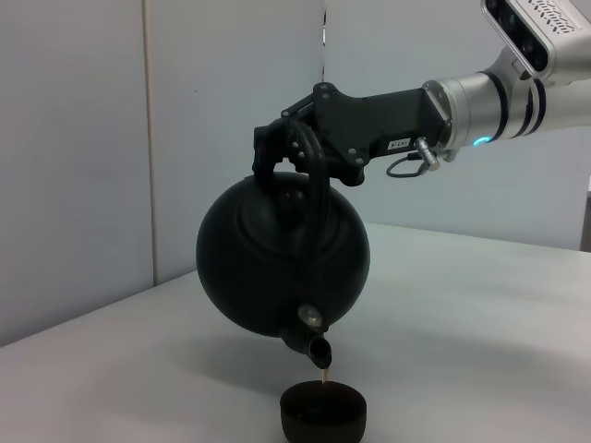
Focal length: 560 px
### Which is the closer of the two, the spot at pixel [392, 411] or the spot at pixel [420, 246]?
The spot at pixel [392, 411] is closer to the camera.

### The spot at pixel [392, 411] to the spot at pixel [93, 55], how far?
approx 39.3 centimetres

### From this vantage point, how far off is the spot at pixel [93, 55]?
Maybe 51.1 centimetres.

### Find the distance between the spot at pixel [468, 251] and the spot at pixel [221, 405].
~49.5 centimetres

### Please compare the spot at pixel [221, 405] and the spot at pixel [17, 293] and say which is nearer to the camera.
The spot at pixel [221, 405] is the nearer one.

